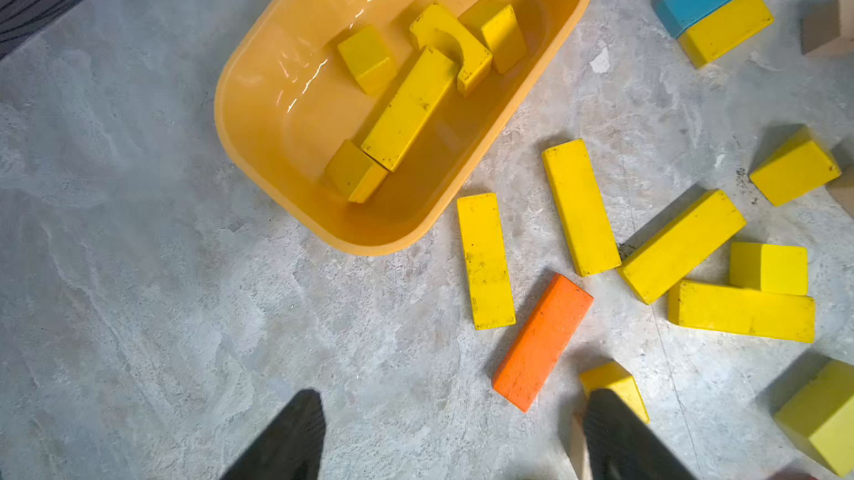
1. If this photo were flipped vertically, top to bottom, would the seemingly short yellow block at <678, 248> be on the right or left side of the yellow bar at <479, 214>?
right
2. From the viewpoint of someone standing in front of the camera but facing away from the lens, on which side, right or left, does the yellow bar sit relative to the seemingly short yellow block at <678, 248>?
left
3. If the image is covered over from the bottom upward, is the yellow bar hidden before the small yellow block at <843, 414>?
no
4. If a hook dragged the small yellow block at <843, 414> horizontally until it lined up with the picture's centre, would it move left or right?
left
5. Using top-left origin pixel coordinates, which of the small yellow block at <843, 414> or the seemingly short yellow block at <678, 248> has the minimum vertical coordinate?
the seemingly short yellow block
